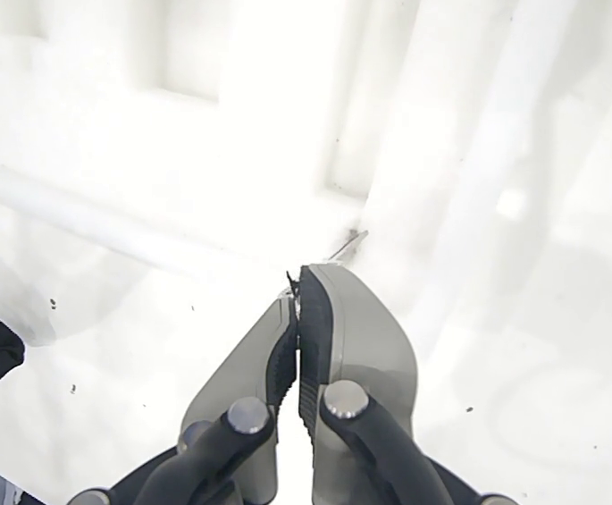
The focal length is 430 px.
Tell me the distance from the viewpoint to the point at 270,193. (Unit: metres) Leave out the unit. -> 0.190
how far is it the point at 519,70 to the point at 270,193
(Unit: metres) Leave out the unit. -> 0.104
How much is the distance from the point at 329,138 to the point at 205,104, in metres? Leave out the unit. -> 0.058
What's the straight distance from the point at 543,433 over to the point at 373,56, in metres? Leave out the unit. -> 0.194
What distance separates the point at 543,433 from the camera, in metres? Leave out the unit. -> 0.205
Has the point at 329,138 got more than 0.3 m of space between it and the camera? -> no
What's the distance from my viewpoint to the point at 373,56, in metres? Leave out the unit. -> 0.162
